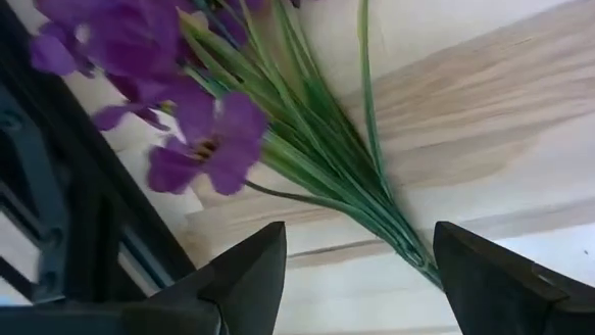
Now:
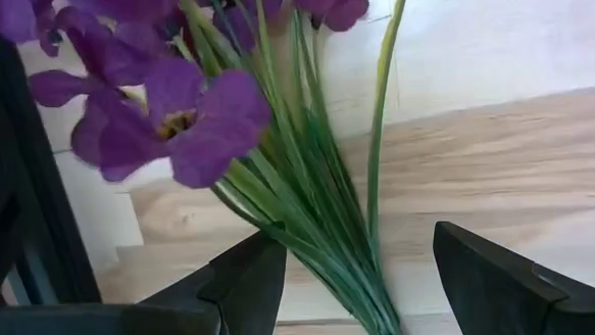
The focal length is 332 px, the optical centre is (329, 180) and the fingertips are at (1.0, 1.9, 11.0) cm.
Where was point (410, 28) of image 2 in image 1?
out of view
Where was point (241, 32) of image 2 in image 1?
[234, 30]
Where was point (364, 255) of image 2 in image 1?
[379, 192]
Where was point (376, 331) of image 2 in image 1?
[398, 247]
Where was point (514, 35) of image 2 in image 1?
out of view
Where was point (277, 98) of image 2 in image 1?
[276, 81]
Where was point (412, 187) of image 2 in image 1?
[411, 126]
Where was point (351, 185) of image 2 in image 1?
[357, 135]
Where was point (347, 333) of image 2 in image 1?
[376, 250]
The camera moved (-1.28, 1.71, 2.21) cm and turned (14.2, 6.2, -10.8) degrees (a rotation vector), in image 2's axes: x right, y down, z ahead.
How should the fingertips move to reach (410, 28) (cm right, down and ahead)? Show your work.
In image 1: out of view, so can't triangulate
Depth by eye ≈ 12.2 cm
Right of the camera = (x − centre x) × depth / focal length = (410 − 329) × 12.2 / 332 = 3.0 cm
Down from the camera = (y − centre y) × depth / focal length = (28 − 180) × 12.2 / 332 = -5.6 cm
Offset = (right, down, depth) − fingertips = (3.0, -5.6, 12.2) − (1.0, 1.9, 11.0) = (2.0, -7.5, 1.2) cm
Between the fingers? no
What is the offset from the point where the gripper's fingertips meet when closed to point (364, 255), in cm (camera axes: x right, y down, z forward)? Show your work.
In image 1: (379, 192)
Lens distortion: small
Without the rotation = (379, 192) rotated by (-14.2, -6.2, 10.8) degrees = (333, 282)
Parallax in x = 333 − 364 = -31 px
Pixels from centre = 333 − 329 = 4 px
Depth = (focal length × move right − pixels from centre × move ahead) / parallax = (332 × (-1.28) − 4 × 2.21) / (-31) = (-424.96 − 8.84) / (-31) = -433.8 / (-31) = 14.0 cm
Right of the camera = (x − centre x) × depth / focal length = (364 − 329) × 14.0 / 332 = 1.5 cm
Down from the camera = (y − centre y) × depth / focal length = (255 − 180) × 14.0 / 332 = 3.2 cm
Offset = (right, down, depth) − fingertips = (1.5, 3.2, 14.0) − (1.0, 1.9, 11.0) = (0.5, 1.3, 3.0) cm
Between the fingers? no
